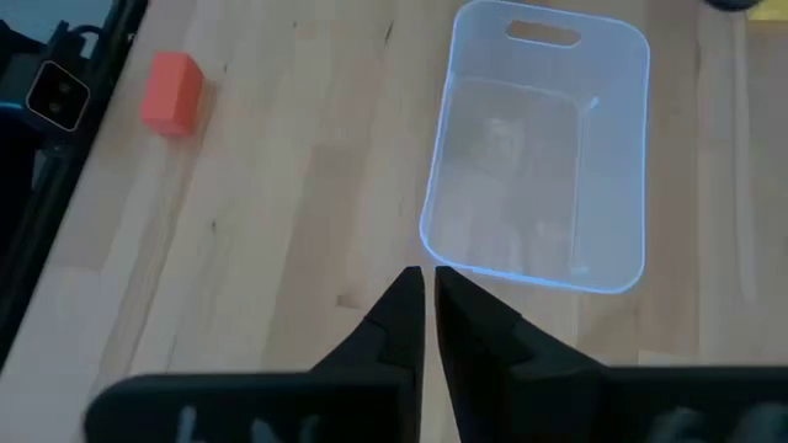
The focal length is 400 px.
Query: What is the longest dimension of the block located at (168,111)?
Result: around 0.070 meters
